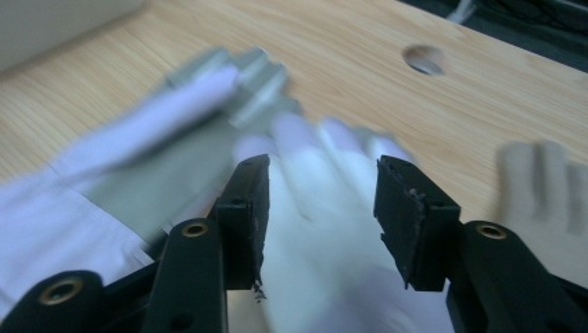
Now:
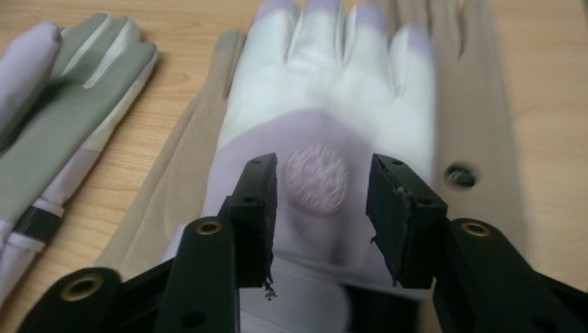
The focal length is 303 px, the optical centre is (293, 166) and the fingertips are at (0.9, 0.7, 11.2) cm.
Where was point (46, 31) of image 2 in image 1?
[229, 75]
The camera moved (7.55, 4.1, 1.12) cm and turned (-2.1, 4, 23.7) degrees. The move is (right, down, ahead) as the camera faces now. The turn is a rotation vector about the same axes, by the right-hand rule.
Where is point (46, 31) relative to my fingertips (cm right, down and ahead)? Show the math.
Match in image 1: (229, 75)
Lens distortion: small
With the camera's turn undone = (229, 75) rotated by (2.1, -4, -23.7) degrees = (172, 100)
Disparity in x = 172 − 46 = 126 px
Pixels from centre = 172 − 293 = -121 px
Depth = (focal length × move right − pixels from centre × move ahead) / disparity = (303 × 7.55 − (-121) × 1.12) / 126 = (2287.65 − (-135.52)) / 126 = 2423.17 / 126 = 19.2 cm
Right of the camera ≈ -15.8 cm
Down from the camera ≈ -8.7 cm
From the fingertips = (right, down, depth) − fingertips = (-15.8, -8.7, 19.2) − (0.9, 0.7, 11.2) = (-16.7, -9.4, 8.0) cm
Is that point where the fingertips would close? no
